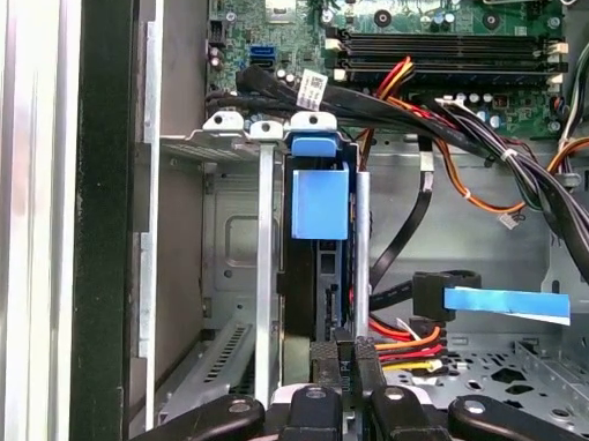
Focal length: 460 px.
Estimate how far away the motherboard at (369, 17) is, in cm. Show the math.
Real size: about 24.2 cm
Endpoints: (210, 17), (561, 17)
Size in the image = 561 - 210 = 351 px
Distance = focal length * real size / size in the image = 460 * 24.2 / 351 = 31.7 cm
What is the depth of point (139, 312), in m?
0.162
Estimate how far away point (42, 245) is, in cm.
33.1
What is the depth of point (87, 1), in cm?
15.9
